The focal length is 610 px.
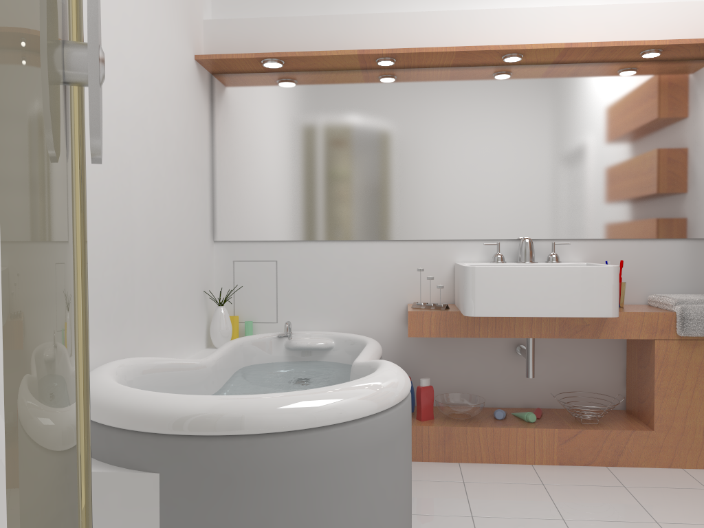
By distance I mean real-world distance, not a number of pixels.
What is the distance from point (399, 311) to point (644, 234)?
129 cm

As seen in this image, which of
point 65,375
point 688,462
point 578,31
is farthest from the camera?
point 578,31

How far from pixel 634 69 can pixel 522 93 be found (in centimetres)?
56

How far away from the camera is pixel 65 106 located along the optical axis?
0.33 metres

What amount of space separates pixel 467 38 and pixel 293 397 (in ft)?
7.20

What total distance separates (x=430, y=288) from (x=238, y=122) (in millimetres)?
1342

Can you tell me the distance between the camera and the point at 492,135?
3122mm

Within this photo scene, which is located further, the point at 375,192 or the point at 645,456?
the point at 375,192

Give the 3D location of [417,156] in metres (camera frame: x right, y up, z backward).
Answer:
(0.34, 0.56, -3.16)

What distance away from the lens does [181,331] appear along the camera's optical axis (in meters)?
2.80

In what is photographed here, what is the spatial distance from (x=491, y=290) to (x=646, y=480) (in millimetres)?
1055

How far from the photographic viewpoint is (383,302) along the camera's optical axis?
321 centimetres

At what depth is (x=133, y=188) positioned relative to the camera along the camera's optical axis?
230 cm

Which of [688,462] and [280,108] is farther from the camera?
[280,108]

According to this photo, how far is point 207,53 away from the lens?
10.2ft

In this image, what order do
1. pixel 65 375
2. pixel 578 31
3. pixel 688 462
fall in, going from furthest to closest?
pixel 578 31 > pixel 688 462 > pixel 65 375

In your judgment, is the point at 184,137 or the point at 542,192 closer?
the point at 184,137

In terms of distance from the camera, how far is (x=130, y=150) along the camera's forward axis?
228cm

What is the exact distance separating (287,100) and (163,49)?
77cm

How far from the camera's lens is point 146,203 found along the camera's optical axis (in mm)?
2421

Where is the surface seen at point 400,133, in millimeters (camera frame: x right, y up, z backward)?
(251, 676, -3163)

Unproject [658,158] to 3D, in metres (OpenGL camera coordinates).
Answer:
(1.53, 0.53, -3.05)

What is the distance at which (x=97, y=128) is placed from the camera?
333 millimetres
